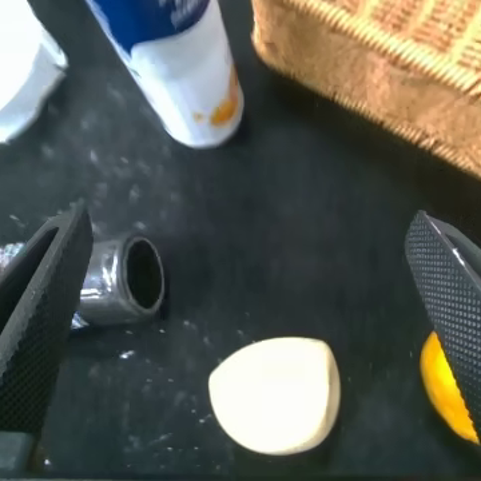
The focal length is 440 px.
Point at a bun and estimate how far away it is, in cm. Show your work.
Pixel: (275, 392)
Edges: (210, 396), (340, 396)
Size in pixels = 340 − 210 = 130 px
True size ≈ 6.1 cm
Distance from the camera = focal length × true size / size in pixels = 440 × 6.1 / 130 = 20.6 cm
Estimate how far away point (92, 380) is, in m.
0.25
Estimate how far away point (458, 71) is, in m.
0.18
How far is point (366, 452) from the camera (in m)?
0.21
